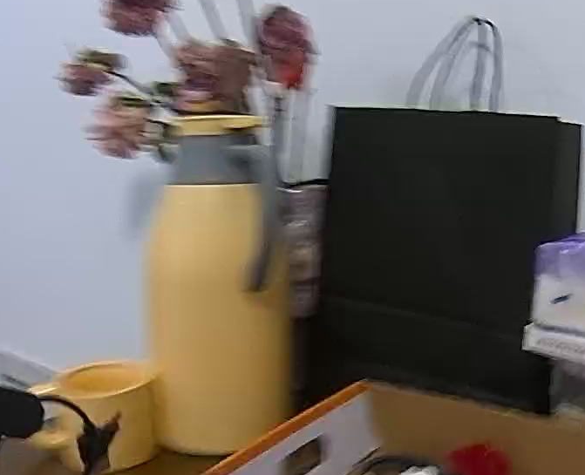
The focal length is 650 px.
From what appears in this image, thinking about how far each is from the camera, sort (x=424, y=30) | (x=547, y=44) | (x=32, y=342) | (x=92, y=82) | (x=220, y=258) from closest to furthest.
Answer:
(x=220, y=258) < (x=547, y=44) < (x=424, y=30) < (x=92, y=82) < (x=32, y=342)

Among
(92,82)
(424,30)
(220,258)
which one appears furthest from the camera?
(92,82)

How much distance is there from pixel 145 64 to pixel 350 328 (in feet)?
1.785

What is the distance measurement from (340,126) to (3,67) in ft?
3.027

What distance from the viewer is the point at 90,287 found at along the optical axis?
1.123 m

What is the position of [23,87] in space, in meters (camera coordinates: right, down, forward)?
(-0.538, -0.319, 1.206)

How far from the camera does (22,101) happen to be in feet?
3.971

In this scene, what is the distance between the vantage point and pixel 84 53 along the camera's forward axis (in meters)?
0.777

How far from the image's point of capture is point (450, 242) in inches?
23.26

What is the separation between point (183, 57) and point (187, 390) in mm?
321

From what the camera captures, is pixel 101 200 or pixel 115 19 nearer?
pixel 115 19

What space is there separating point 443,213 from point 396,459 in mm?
230

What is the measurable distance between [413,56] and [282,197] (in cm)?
28.5

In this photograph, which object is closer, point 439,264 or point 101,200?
point 439,264

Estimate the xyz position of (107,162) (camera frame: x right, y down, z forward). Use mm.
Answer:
(-307, -133, 1055)

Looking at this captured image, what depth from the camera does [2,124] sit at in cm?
127.2

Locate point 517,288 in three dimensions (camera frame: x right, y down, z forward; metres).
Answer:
(0.197, 0.042, 0.549)

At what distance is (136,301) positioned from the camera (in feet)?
3.432

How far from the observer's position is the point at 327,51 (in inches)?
30.61

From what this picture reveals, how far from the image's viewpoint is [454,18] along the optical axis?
67.6 cm

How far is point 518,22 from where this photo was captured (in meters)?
0.632

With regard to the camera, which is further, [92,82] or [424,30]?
[92,82]

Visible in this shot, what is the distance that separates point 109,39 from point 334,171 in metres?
0.570
